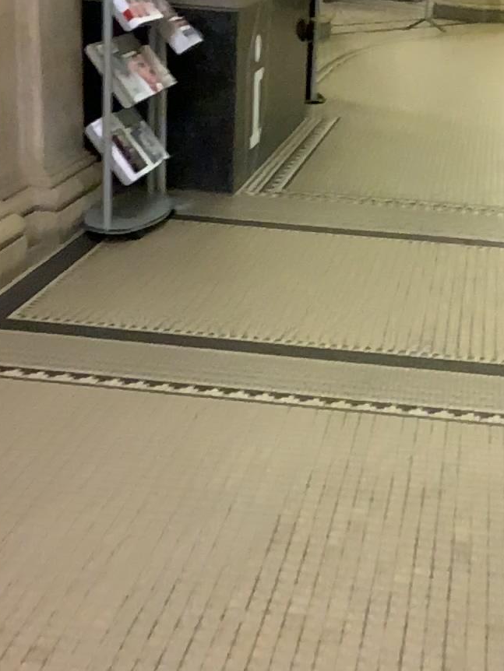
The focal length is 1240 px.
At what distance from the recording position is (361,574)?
2852mm

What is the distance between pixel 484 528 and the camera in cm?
308

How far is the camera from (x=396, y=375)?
398 cm

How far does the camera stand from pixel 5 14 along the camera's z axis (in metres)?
4.93

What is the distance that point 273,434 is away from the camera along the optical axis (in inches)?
141

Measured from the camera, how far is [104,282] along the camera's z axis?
4.84 m

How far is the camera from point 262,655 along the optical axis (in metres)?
2.54

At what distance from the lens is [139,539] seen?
298 cm

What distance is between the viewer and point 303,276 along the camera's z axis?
16.2ft
